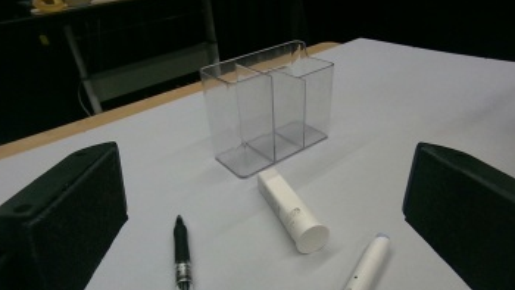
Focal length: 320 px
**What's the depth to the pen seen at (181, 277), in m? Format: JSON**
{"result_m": 0.225}

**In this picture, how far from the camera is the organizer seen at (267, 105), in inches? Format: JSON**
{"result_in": 11.9}

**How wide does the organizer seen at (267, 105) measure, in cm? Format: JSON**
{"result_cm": 13.5}

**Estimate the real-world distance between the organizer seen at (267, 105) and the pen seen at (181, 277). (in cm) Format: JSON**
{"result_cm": 17.0}

